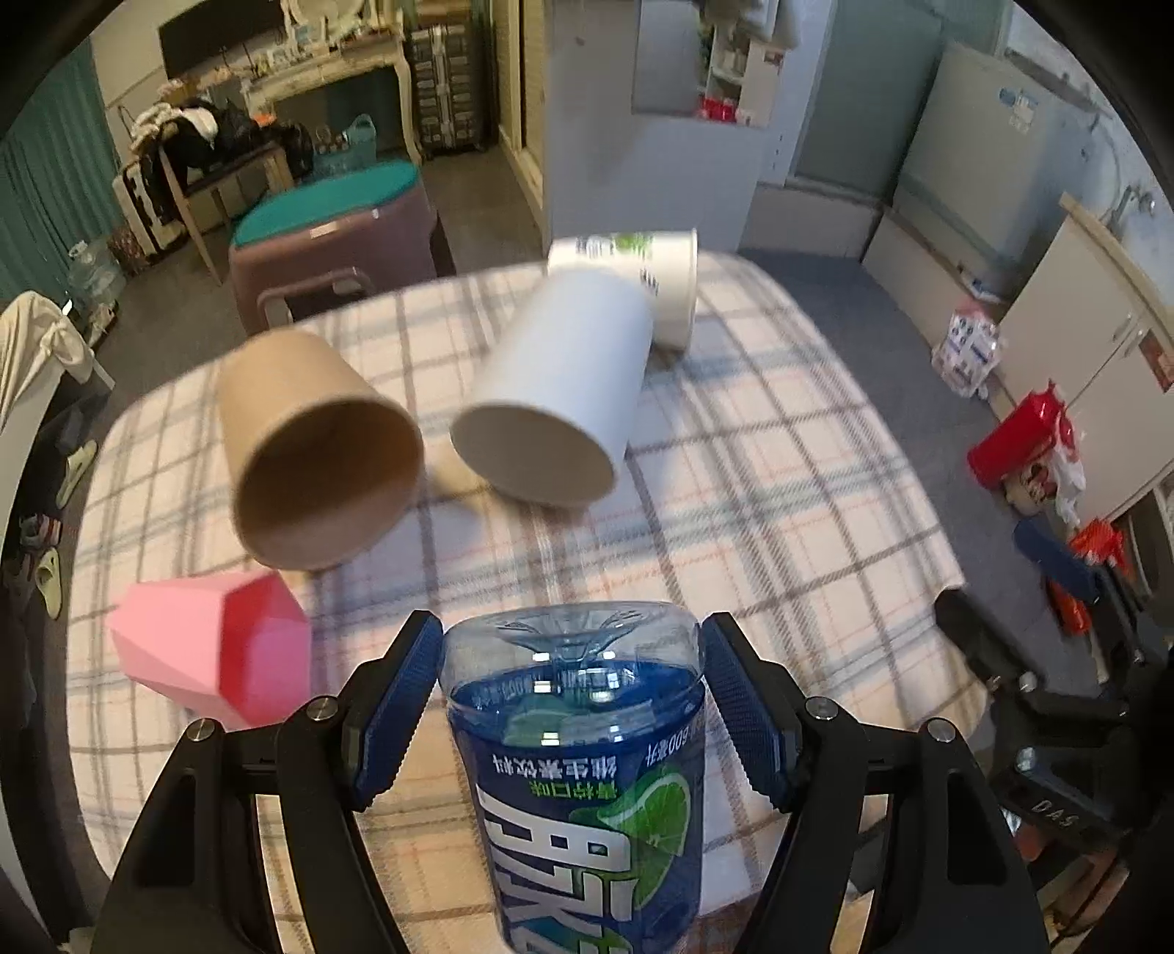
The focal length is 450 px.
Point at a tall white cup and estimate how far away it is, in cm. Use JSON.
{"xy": [544, 425], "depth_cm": 15.7}
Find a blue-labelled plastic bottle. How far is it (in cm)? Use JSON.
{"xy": [577, 710], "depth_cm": 8.3}
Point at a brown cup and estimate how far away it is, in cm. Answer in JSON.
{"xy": [323, 459], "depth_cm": 21.6}
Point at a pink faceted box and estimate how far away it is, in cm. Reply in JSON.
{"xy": [221, 643], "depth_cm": 11.6}
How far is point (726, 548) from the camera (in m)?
0.202
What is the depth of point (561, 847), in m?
0.074
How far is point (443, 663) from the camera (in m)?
0.105
